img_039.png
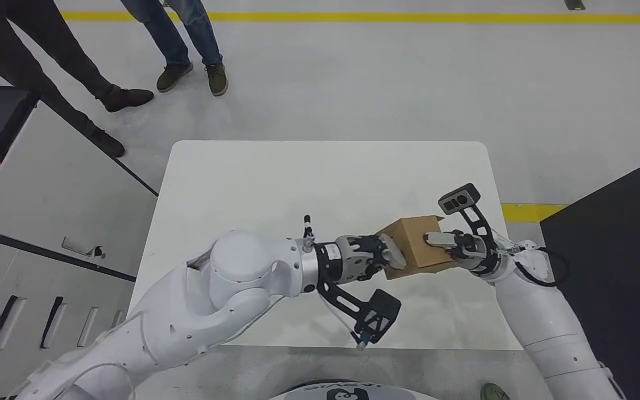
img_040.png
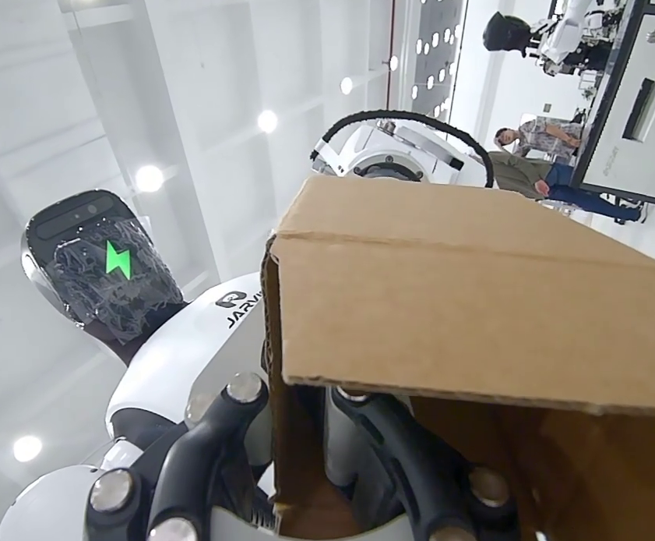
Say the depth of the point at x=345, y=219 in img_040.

Looking through the camera, the point at x=345, y=219 in img_040 is about 0.117 meters away.

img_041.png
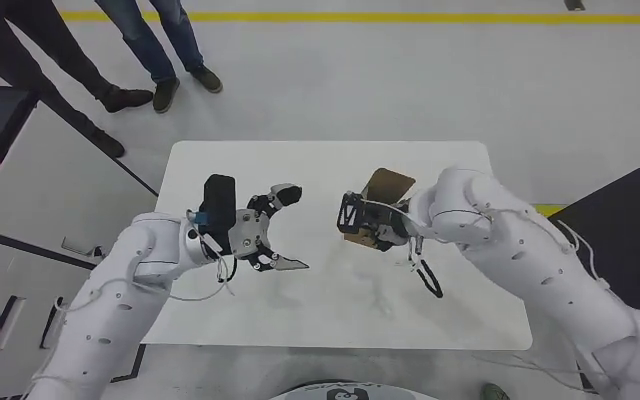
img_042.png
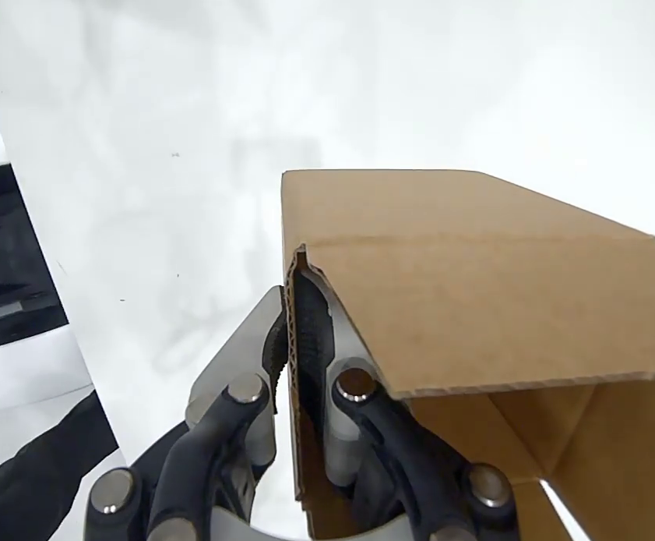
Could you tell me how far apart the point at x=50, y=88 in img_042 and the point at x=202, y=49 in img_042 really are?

In the real scene, the point at x=50, y=88 in img_042 and the point at x=202, y=49 in img_042 are separated by 0.121 meters, point to point.

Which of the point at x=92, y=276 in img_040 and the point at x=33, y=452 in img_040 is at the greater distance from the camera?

Looking at the point at x=92, y=276 in img_040 and the point at x=33, y=452 in img_040, the one further back is the point at x=33, y=452 in img_040.

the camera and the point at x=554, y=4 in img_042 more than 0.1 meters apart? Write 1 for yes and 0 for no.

1

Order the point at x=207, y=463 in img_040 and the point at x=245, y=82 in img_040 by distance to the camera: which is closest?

Of the point at x=207, y=463 in img_040 and the point at x=245, y=82 in img_040, the shallower in depth is the point at x=207, y=463 in img_040.

